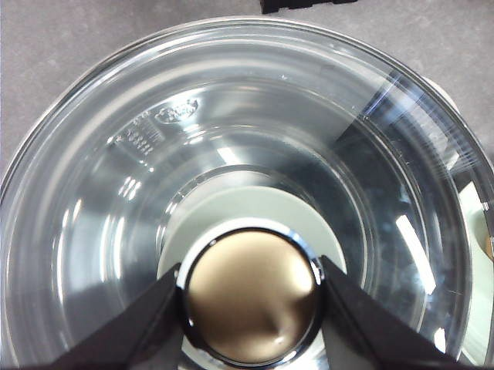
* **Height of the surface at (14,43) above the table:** 0.000 meters
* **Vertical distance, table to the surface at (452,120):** 0.169 meters
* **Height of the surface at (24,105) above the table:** 0.000 meters
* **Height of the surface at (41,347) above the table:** 0.150 meters
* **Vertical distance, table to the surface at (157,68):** 0.162 meters
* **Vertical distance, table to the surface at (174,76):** 0.157 meters
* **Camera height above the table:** 0.326 meters
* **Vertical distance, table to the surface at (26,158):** 0.165 meters
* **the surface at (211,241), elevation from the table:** 0.219 meters
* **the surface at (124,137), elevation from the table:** 0.141 meters
